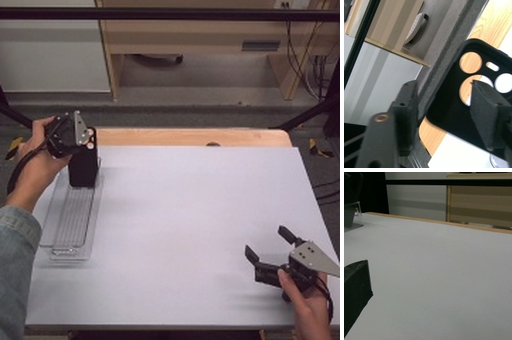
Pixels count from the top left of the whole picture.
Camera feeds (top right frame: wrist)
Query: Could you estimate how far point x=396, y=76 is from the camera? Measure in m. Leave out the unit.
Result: 1.332
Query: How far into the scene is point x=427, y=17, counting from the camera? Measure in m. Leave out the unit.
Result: 1.705
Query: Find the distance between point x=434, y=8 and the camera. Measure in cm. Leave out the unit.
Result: 163.2
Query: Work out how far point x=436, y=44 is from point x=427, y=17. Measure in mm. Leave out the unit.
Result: 452
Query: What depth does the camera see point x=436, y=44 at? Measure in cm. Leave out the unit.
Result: 146.3
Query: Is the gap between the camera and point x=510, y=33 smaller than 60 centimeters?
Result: yep
